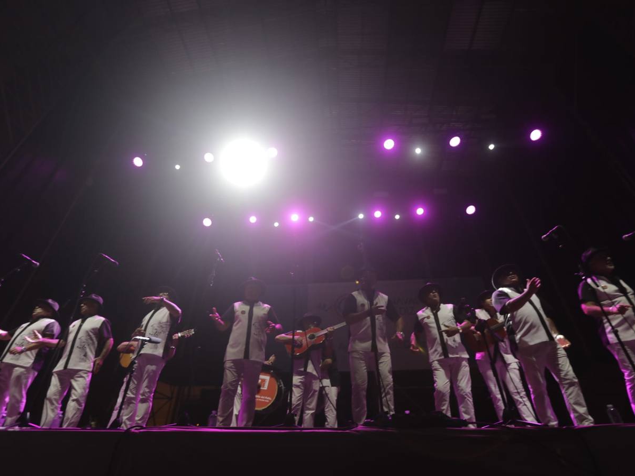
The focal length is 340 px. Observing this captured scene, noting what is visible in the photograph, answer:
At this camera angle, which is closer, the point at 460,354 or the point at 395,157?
the point at 460,354

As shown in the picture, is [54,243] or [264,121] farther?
[264,121]

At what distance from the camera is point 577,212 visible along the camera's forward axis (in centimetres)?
558

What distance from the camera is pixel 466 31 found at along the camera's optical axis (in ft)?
18.5

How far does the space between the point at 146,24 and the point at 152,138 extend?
2.16 metres

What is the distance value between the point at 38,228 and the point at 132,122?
2.63 m

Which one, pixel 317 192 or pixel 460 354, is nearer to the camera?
pixel 460 354

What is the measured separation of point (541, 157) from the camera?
645 centimetres

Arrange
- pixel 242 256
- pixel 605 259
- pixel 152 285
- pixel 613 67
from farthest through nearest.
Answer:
1. pixel 242 256
2. pixel 152 285
3. pixel 613 67
4. pixel 605 259

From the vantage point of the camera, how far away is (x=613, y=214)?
16.4 feet

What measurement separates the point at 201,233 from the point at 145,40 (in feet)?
12.7

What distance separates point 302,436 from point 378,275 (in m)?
6.43

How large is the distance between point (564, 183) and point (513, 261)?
174 cm

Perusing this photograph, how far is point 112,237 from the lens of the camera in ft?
19.9

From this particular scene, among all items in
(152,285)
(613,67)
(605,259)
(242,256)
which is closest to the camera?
(605,259)

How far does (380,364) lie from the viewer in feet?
13.4

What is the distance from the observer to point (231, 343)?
4.15m

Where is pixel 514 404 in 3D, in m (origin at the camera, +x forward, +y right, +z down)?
(4.35, 2.52, 2.13)

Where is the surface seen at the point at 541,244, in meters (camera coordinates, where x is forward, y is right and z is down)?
(6.26, 4.11, 0.11)

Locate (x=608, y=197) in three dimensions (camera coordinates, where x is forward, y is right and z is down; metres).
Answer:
(5.04, 4.29, -0.60)

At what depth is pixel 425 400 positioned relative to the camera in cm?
603

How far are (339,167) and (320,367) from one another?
4786 mm

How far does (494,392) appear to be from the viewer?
4262 mm
